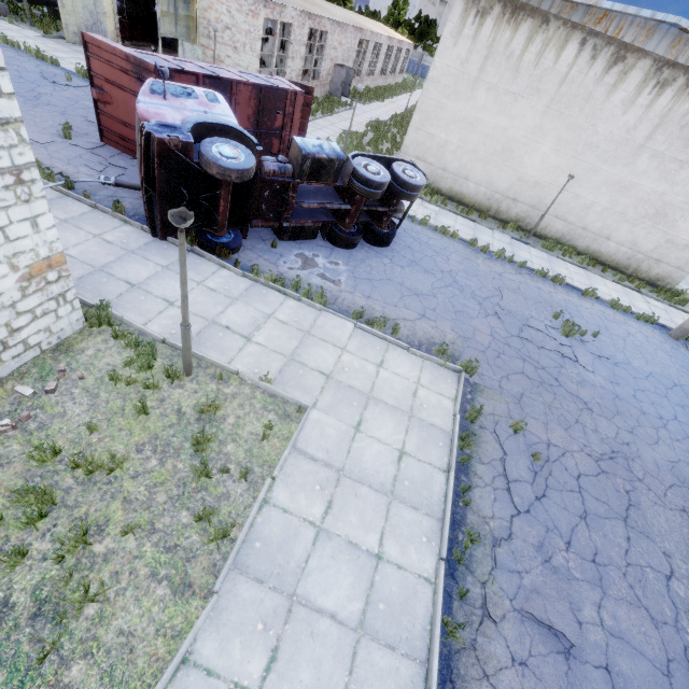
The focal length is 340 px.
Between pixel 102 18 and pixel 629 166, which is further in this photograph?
pixel 102 18

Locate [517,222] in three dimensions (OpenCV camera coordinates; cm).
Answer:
(951, -672, 1895)

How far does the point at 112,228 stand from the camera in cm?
927

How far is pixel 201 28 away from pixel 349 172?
57.3 ft

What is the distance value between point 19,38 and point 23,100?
9705 mm

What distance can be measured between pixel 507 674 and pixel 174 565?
4882 millimetres

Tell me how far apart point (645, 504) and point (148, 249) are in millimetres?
13508

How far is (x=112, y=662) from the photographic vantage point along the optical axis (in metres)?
3.90

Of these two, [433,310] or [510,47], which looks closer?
[433,310]

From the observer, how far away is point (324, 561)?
516 centimetres

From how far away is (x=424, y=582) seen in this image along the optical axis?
17.6 ft

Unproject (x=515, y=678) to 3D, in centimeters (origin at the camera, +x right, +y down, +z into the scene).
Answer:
(240, 470, 484)

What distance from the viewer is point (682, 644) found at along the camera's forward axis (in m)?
5.82

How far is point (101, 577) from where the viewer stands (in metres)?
4.37

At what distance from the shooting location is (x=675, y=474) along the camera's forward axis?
875 centimetres

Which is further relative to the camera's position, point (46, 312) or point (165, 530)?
point (46, 312)

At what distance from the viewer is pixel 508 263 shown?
15.4 meters

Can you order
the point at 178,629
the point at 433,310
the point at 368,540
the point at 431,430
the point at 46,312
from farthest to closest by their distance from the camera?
the point at 433,310
the point at 431,430
the point at 46,312
the point at 368,540
the point at 178,629

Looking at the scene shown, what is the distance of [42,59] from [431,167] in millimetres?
19820

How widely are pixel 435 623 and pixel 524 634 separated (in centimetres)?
155

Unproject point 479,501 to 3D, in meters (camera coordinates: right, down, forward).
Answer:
(2.60, 3.02, 6.64)

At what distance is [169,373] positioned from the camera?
21.2 feet

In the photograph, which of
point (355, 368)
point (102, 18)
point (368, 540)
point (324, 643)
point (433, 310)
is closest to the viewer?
point (324, 643)
